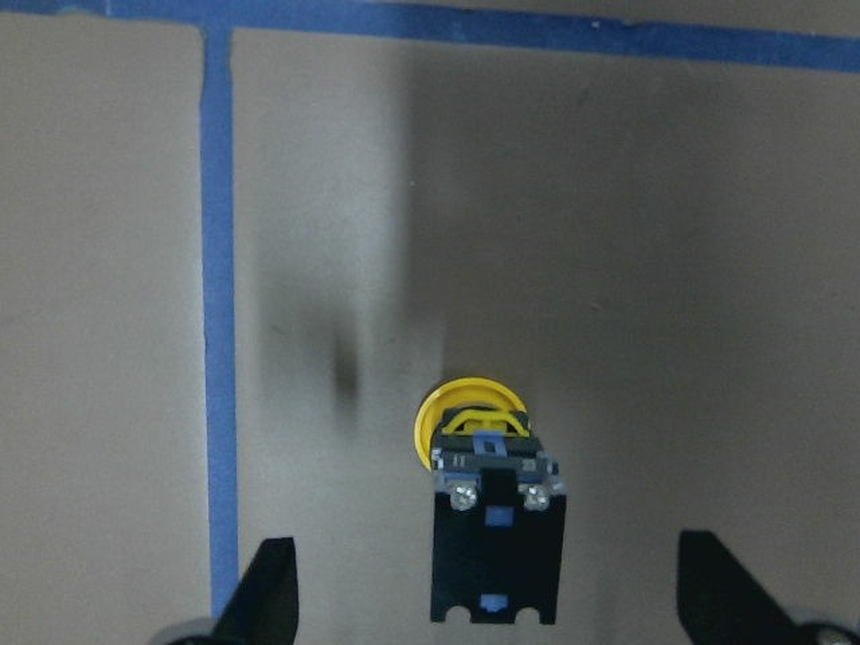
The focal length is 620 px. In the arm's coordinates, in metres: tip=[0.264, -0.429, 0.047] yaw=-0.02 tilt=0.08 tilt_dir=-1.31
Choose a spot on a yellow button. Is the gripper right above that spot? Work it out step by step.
Yellow button: at (472, 419)
Spot straight below the gripper: (482, 548)
Error right in the picture ≈ 0.000 m
Error up in the picture ≈ 0.025 m
Picture right, in the arm's axes = (cos(yaw), sin(yaw)) = (cos(-0.02), sin(-0.02)) = (1.000, -0.020)
Picture up, in the arm's axes = (-sin(yaw), cos(yaw)) = (0.020, 1.000)
Move = error right × picture right + error up × picture up = 0.000 × (1.000, -0.020) + 0.025 × (0.020, 1.000) = (0.001, 0.025) m
Goal = tip + move = (0.264, -0.429) + (0.001, 0.025) = (0.265, -0.404) m
Distance to move = √(0.001² + 0.025²) = 0.025 m
Lined up (within 0.02 m)? 0.025 ≥ 0.02, so no
